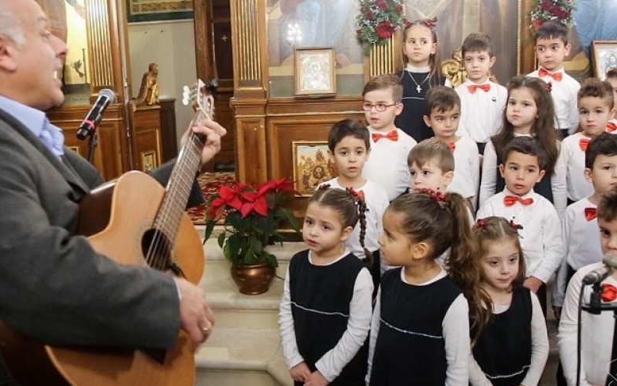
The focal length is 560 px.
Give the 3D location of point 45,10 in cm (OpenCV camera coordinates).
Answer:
(-258, -179, 556)

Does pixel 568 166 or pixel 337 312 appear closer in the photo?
pixel 337 312

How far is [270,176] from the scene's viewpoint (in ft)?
16.1

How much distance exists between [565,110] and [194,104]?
2.78m

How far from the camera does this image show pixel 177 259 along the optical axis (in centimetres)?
163

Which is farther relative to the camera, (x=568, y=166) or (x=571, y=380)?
(x=568, y=166)

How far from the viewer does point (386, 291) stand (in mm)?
2101

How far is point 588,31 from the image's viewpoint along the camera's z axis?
455 centimetres

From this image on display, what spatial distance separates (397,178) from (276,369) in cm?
126

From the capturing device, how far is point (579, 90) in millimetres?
3115

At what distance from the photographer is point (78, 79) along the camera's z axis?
5662 millimetres

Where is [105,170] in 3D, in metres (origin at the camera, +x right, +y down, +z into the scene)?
(-2.07, -0.23, 5.78)

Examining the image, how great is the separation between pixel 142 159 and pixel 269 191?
2994 millimetres

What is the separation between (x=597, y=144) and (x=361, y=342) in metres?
1.44

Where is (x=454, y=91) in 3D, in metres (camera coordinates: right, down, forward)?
(0.81, -0.56, 3.08)

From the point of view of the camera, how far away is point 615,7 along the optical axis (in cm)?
450

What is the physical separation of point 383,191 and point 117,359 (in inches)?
73.4

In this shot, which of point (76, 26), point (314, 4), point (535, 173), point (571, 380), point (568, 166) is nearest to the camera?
point (571, 380)

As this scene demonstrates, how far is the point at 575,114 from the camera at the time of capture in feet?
12.2

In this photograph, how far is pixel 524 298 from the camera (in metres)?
2.13

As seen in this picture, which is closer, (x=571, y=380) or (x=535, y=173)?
(x=571, y=380)

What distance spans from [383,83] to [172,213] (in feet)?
6.28

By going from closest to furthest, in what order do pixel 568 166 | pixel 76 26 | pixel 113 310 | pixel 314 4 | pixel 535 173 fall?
1. pixel 113 310
2. pixel 535 173
3. pixel 568 166
4. pixel 314 4
5. pixel 76 26
